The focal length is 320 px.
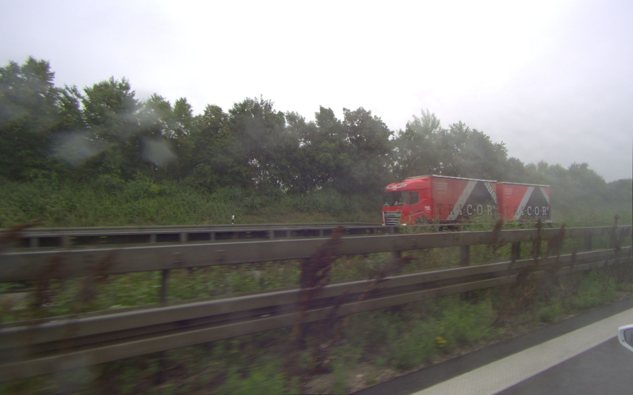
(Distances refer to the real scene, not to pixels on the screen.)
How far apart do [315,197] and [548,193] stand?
2253cm

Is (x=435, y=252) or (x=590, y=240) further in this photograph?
(x=590, y=240)

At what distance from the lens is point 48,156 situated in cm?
2321

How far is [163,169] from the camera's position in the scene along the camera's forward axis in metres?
28.1

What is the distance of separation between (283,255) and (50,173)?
26547 mm

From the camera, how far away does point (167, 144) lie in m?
29.2

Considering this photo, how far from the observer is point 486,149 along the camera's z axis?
1874 inches

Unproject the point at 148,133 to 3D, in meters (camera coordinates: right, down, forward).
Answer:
(-14.01, -5.28, 26.71)

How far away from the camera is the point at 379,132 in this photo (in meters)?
36.2

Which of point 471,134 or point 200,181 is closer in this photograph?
point 200,181

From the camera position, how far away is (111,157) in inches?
995

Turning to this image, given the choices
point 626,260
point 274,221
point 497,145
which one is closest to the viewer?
point 626,260

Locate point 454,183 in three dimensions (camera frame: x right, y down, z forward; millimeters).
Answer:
(10101, -1175, 24211)

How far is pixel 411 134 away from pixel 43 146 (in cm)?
3836

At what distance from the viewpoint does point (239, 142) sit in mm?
29346

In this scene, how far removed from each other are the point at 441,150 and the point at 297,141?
2455 cm

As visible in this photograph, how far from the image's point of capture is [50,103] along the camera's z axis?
82.9 ft

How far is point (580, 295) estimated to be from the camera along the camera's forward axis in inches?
195

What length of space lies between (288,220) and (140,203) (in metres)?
11.4

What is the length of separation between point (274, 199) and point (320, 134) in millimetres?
10359

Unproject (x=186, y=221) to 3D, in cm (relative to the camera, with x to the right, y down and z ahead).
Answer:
(-956, 147, 2341)

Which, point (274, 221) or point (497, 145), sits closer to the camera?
point (274, 221)

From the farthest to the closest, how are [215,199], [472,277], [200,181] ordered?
[200,181], [215,199], [472,277]
